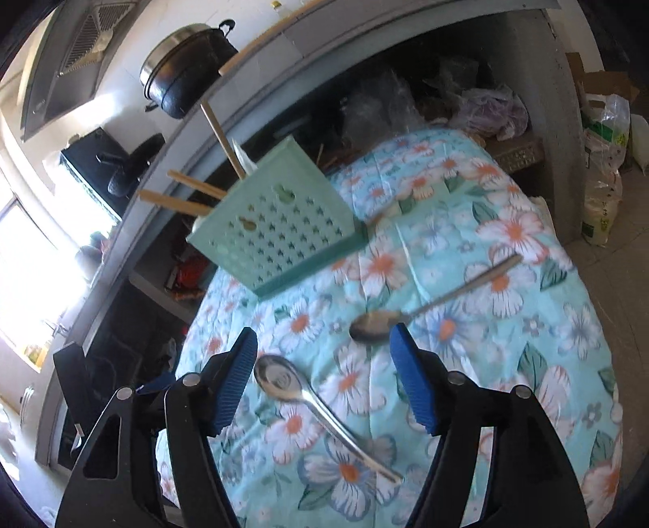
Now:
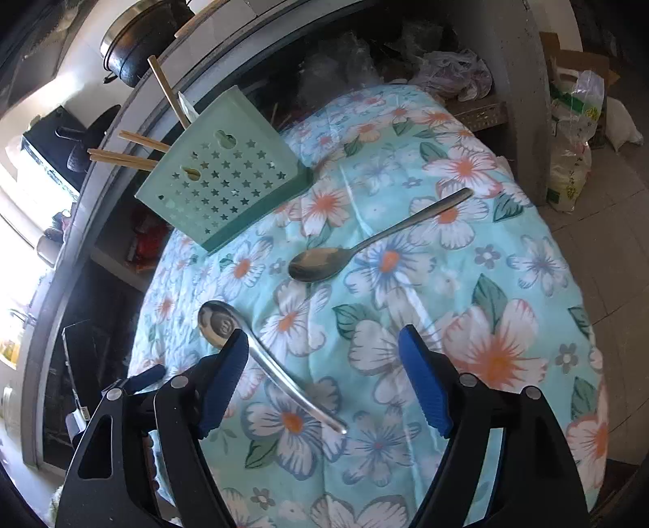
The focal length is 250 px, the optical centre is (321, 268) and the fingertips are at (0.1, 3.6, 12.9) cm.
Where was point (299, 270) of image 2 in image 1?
[362, 334]
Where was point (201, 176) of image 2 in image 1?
[257, 227]
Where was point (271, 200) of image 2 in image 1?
[327, 255]
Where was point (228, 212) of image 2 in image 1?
[284, 264]
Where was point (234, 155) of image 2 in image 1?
[292, 210]
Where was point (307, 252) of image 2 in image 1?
[368, 316]
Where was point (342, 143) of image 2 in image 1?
[397, 199]
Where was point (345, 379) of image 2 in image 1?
[402, 436]
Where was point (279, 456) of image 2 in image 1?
[333, 500]
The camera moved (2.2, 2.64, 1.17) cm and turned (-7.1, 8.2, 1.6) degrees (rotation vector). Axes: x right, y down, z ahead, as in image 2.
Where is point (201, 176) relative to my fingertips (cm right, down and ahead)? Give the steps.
Same point in image 1: (257, 227)
Lens distortion: too large to triangulate
Estimated depth ≈ 24.2 cm
Right of the camera ≈ -13.4 cm
Down from the camera ≈ -10.3 cm
Offset = (right, down, depth) − fingertips = (-13.4, -10.3, 24.2) − (0.1, 3.6, 12.9) = (-13.5, -13.9, 11.3) cm
If I closed now, would that point be between the fingertips? no
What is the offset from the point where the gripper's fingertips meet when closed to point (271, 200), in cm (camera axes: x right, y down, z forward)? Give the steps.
Same point in image 1: (327, 255)
Lens distortion: too large to triangulate
Estimated depth ≈ 27.3 cm
Right of the camera ≈ -5.7 cm
Down from the camera ≈ -7.7 cm
Offset = (right, down, depth) − fingertips = (-5.7, -7.7, 27.3) − (0.1, 3.6, 12.9) = (-5.8, -11.3, 14.4) cm
If I closed now, would that point be between the fingertips? no
